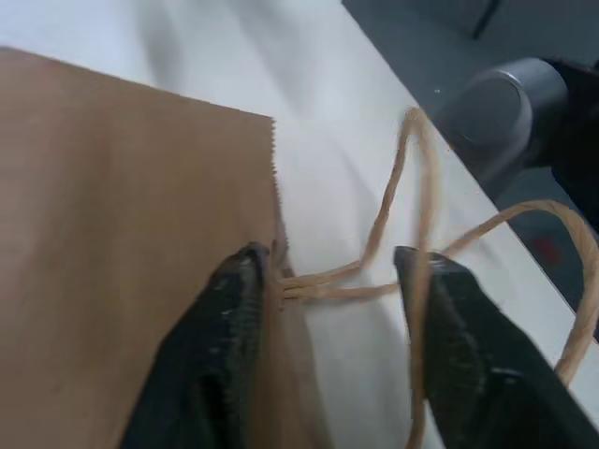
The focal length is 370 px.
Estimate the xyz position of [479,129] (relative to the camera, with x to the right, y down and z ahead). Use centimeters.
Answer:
(16.2, -8.6, 32.8)

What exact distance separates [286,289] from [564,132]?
304 mm

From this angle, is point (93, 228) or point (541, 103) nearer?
point (93, 228)

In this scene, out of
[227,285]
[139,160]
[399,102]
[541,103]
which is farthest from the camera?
[541,103]

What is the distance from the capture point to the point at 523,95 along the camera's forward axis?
297mm

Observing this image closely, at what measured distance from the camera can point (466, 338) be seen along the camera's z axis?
6.4 centimetres

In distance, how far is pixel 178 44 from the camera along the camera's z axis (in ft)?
0.81

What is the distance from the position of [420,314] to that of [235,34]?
229 millimetres

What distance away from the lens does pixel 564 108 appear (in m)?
0.30

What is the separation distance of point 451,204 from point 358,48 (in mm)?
116

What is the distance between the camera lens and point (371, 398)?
0.13 m

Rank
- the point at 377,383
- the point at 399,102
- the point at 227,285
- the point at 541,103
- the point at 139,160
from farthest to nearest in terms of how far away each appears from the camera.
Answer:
the point at 541,103, the point at 399,102, the point at 377,383, the point at 139,160, the point at 227,285

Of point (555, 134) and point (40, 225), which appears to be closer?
point (40, 225)

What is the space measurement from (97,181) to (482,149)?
0.33 m

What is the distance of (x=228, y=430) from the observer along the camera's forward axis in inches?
2.61

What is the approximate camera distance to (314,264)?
0.524ft

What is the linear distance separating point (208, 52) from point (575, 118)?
0.973 feet

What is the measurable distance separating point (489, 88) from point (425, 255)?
0.29m

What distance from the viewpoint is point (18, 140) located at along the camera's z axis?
0.09m

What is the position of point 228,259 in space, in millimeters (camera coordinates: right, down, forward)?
(-19, 9, 101)

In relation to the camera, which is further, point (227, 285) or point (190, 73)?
point (190, 73)

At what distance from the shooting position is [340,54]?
0.22m

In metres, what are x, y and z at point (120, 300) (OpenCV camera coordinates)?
(-0.041, 0.018, 0.085)
